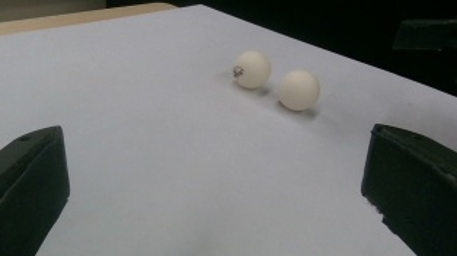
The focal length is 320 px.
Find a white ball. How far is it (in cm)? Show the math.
Position in the image: (252, 66)
Endpoints: (251, 51), (251, 88)
Apparent span = 88 - 51 = 37 px
Actual span ≈ 3.7 cm
Depth = focal length * actual span / apparent span = 320 * 3.7 / 37 = 32.0 cm
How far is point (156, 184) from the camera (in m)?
0.211
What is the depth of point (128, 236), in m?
0.176
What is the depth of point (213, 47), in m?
0.429
